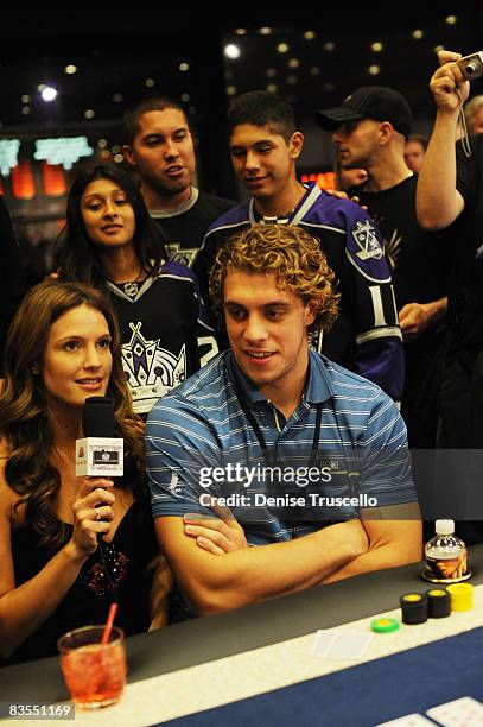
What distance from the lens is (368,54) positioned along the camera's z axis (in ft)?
16.6

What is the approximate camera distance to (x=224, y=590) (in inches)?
79.7

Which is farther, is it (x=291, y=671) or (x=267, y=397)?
(x=267, y=397)

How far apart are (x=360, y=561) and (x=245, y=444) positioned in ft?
1.22

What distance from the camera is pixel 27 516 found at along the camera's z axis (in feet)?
7.11

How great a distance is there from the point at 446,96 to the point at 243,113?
2.23ft

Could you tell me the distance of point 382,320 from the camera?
2957 millimetres

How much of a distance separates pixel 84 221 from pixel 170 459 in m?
1.07

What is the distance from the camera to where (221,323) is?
2521 millimetres

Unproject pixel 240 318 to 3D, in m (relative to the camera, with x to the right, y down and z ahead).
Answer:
(0.00, -0.11, 2.29)

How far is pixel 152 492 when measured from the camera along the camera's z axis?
2.15 m

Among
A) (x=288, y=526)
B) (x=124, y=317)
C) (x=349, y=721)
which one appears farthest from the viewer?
(x=124, y=317)

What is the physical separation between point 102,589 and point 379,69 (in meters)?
3.70

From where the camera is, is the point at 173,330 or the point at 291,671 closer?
the point at 291,671

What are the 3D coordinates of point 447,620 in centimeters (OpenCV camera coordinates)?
(35, 44, 163)

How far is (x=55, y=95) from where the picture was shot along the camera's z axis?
473cm

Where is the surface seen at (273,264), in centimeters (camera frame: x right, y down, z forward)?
(8, -23, 226)

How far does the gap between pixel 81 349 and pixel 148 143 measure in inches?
48.8

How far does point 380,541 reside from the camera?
2186mm

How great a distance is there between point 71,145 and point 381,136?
1864 millimetres

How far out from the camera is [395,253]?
128 inches

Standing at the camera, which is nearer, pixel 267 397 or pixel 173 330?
pixel 267 397

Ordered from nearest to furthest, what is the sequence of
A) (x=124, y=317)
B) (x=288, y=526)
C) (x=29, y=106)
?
(x=288, y=526), (x=124, y=317), (x=29, y=106)
